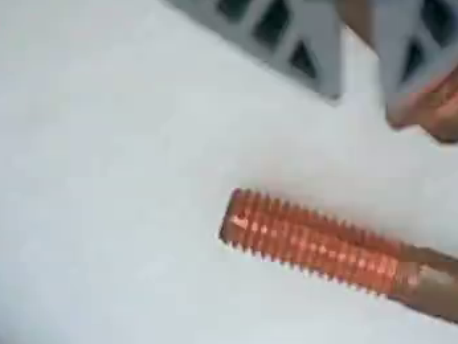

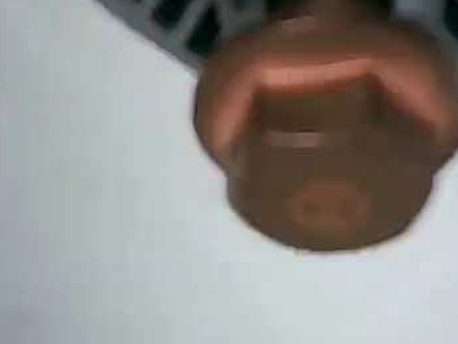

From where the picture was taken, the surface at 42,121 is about 27.8 cm away.
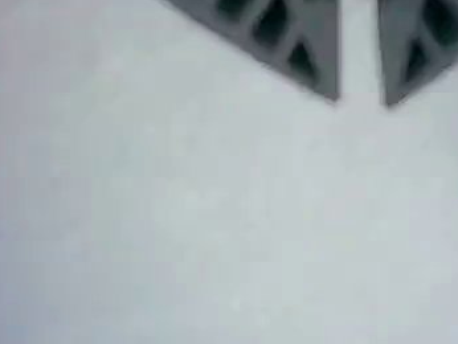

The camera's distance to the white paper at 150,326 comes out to 17.1 cm.
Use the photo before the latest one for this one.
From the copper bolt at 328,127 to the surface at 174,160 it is 21.5 cm.
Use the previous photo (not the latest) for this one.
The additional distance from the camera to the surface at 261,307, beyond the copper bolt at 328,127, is 21.3 cm.
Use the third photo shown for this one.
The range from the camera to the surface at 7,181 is 18.7 cm.
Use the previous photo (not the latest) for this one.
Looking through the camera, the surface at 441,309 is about 28.2 cm away.
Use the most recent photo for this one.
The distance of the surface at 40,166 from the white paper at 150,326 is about 6.4 cm.
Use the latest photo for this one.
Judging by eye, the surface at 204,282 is 18.1 cm from the camera.
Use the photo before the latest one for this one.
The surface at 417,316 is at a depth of 28.2 cm.
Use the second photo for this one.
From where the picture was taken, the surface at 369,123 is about 6.7 cm away.
